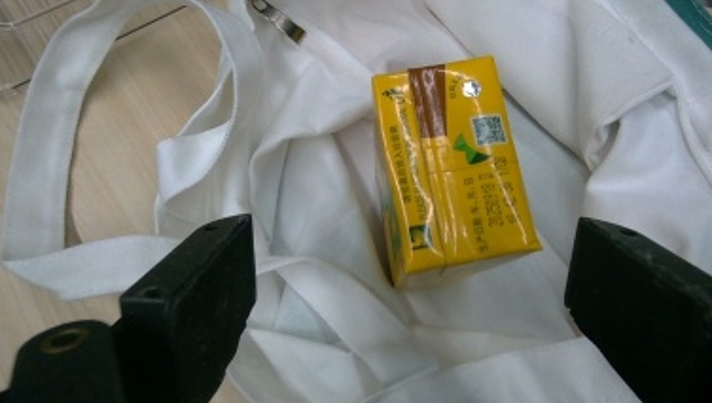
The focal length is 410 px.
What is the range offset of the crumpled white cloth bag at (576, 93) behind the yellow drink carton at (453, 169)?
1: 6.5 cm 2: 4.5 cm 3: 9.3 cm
3: 9.3 cm
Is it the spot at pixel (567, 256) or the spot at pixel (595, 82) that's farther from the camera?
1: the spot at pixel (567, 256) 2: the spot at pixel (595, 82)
1: the spot at pixel (567, 256)
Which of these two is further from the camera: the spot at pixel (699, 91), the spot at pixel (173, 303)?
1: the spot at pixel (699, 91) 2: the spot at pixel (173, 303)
1: the spot at pixel (699, 91)
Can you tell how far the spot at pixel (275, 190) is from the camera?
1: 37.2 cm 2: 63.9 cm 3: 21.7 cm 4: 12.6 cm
3: 21.7 cm
